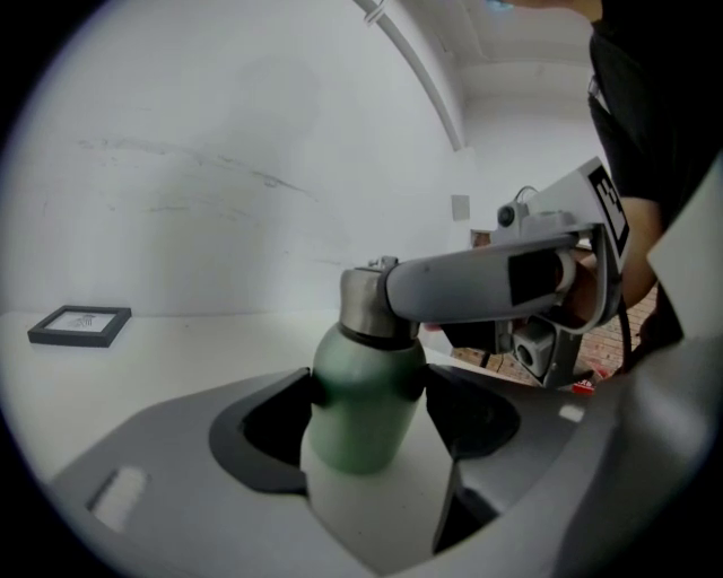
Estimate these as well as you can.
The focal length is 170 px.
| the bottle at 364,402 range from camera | 3 inches |
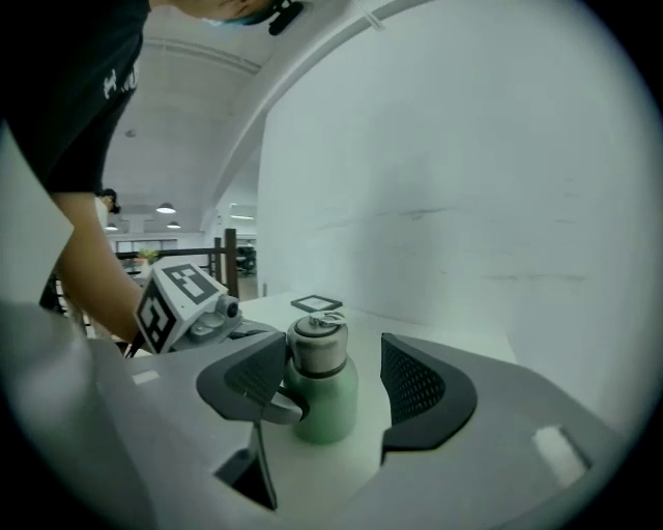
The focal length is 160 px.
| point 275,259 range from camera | 32 inches |
